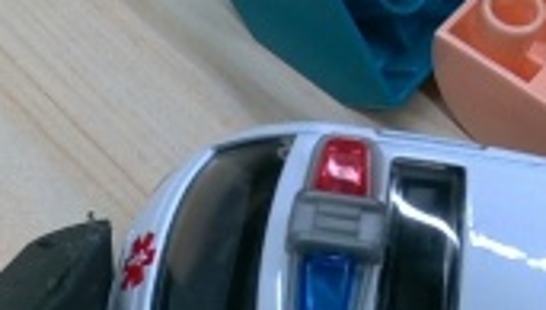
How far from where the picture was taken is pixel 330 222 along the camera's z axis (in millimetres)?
75

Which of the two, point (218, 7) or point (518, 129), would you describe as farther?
point (218, 7)

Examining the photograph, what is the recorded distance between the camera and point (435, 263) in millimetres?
76

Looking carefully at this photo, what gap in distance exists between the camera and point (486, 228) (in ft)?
0.25

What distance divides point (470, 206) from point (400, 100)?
0.128 ft

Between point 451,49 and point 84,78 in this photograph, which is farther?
point 84,78

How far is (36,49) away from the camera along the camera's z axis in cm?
13.2

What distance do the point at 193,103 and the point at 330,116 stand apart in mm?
24

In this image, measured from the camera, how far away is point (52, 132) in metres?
0.12

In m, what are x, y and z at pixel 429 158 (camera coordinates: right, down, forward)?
(0.019, 0.000, 0.083)

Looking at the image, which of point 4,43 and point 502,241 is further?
point 4,43

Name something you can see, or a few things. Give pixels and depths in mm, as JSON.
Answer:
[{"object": "toy ambulance", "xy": [362, 302], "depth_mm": 73}]

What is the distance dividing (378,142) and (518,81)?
0.104ft

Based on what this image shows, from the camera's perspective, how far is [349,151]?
8.2 centimetres

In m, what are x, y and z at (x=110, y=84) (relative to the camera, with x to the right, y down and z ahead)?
(-0.029, -0.012, 0.128)

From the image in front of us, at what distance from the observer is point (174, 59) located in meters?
0.13

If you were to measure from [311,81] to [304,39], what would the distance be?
1.1 cm

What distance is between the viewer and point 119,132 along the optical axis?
0.12 meters
